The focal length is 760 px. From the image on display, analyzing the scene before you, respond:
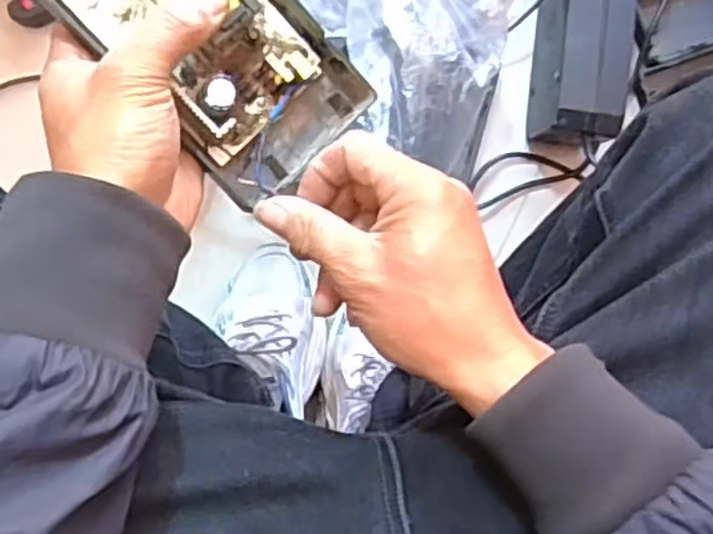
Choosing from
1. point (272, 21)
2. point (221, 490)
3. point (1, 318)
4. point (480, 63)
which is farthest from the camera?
point (480, 63)

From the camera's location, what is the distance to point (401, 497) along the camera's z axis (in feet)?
1.216

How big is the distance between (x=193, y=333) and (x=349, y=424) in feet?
0.533

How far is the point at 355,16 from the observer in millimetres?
674

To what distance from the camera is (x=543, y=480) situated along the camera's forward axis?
1.058 ft

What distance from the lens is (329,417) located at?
70.8 centimetres

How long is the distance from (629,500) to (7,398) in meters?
0.243

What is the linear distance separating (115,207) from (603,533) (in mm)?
242

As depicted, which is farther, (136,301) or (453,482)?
(453,482)

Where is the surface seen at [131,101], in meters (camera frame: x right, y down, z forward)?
(-0.098, -0.072, 0.333)

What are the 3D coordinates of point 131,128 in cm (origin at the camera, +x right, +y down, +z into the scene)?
(-9.7, -6.0, 33.0)

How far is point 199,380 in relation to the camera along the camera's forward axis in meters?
0.575

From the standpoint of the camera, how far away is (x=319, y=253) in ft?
1.178

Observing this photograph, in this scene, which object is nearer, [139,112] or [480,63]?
[139,112]

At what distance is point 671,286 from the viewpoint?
1.281ft

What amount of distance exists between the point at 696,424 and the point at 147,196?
0.289 metres

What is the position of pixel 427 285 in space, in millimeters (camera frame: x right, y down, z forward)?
(31, 8, 331)

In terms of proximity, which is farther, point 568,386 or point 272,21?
point 272,21

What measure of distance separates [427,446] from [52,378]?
18.3 centimetres

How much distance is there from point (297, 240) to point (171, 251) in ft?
0.193

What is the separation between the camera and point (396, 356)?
1.138 feet

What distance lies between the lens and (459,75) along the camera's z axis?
65.7 centimetres

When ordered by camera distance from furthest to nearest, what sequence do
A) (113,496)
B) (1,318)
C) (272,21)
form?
(272,21)
(113,496)
(1,318)
